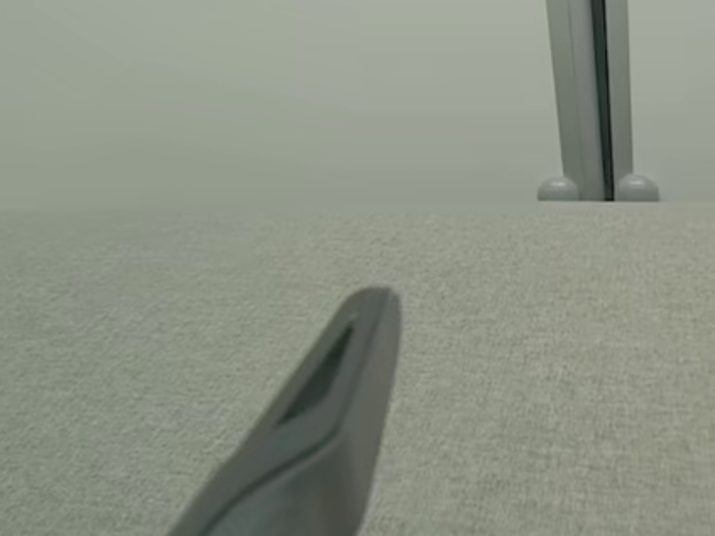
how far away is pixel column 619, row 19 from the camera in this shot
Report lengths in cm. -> 63.4 cm
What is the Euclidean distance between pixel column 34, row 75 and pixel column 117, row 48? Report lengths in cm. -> 10.5 cm
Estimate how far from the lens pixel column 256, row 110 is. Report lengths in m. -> 0.806 m
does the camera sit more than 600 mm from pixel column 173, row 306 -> Nope
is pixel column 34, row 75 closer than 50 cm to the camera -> Nope
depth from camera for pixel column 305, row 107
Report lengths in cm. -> 78.3 cm
